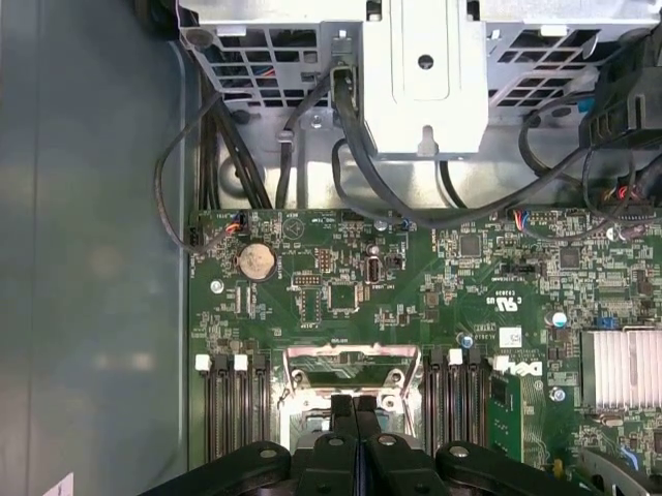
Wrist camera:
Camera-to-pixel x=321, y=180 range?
25.2 cm
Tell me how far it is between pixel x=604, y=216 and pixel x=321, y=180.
16.0 cm
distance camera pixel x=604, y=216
22.3 cm
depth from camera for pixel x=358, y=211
22.7 cm
